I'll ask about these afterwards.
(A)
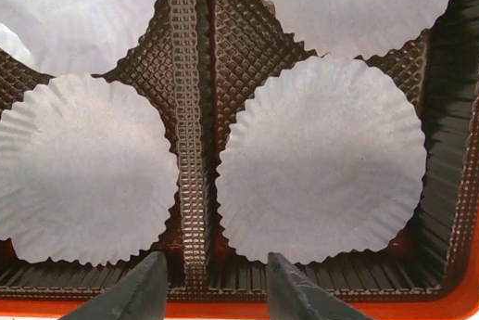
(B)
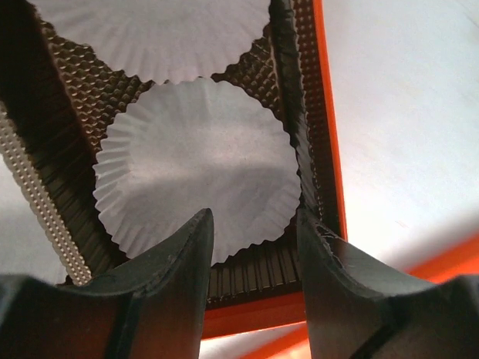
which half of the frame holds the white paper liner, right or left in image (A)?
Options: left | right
right
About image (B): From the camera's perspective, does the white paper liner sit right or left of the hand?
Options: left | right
left
